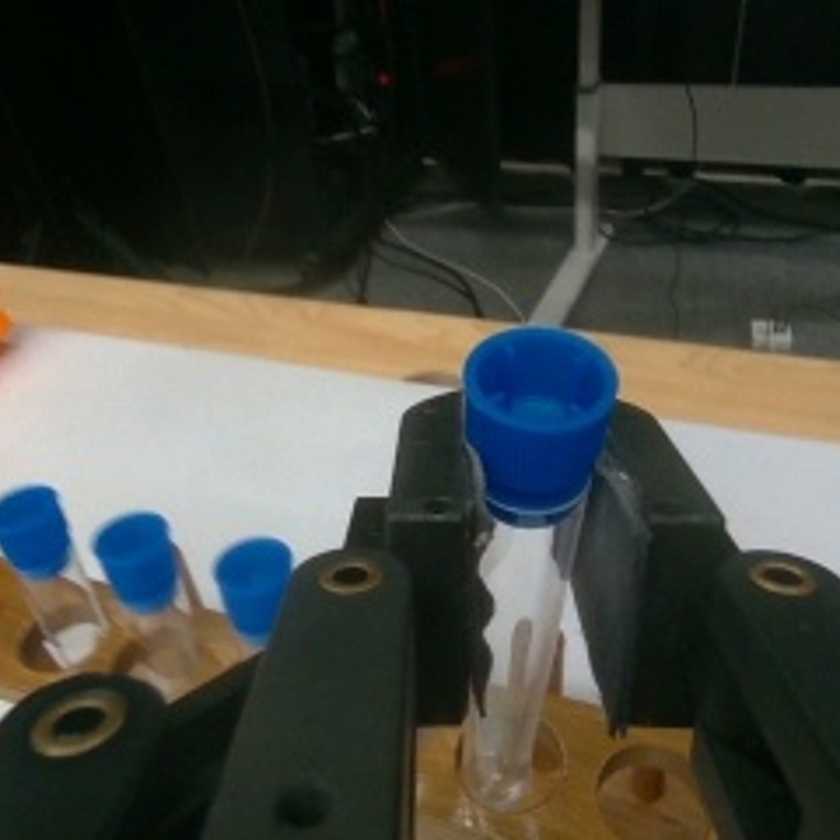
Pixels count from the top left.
How much does the blue screw cap at (131, 544) measure along its longest side? No need to be exact. Answer: 0.02 meters
How far does the camera sit from the blue screw cap at (131, 544)? No need to be exact. Answer: 0.16 meters
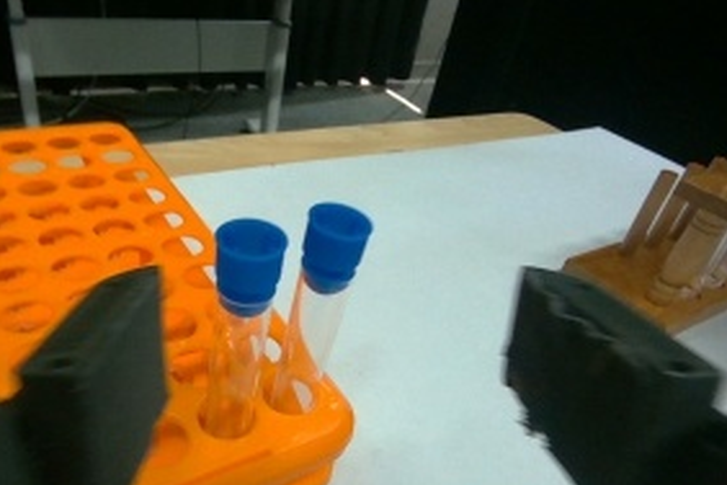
How much does the blue cap at (251, 238) measure along its longest side? No need to be exact. Answer: 0.02 meters
How far does the camera sit from the blue-capped test tube at (341, 228)? No need to be exact. Answer: 0.14 meters
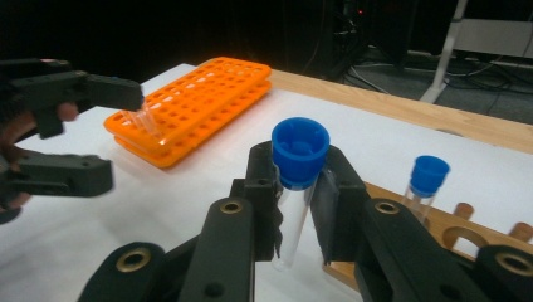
How far does the camera sit from the blue cap at (301, 136)? No need to be exact. Answer: 0.08 meters
